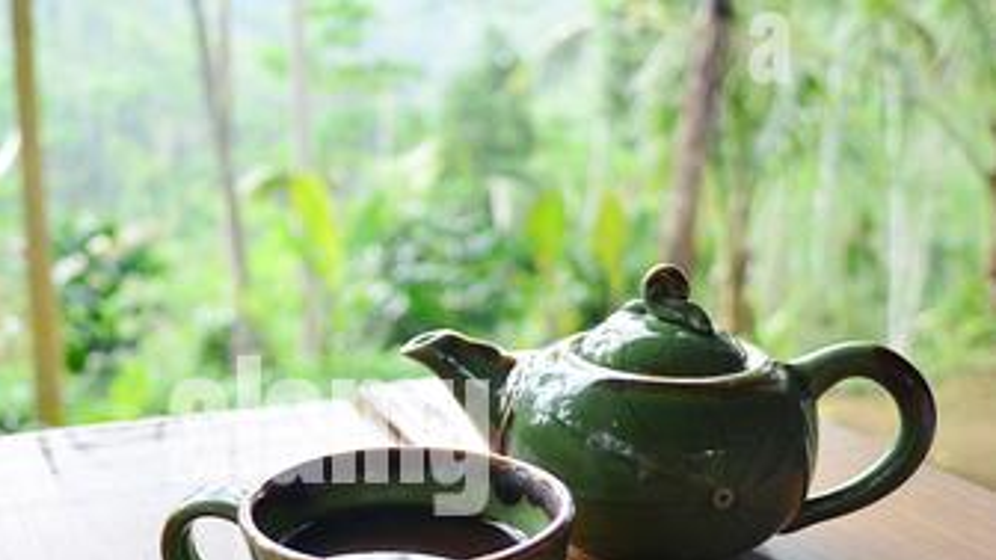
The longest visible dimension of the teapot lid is 5.8 cm.
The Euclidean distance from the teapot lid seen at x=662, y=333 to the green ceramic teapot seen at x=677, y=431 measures 4.2 cm.
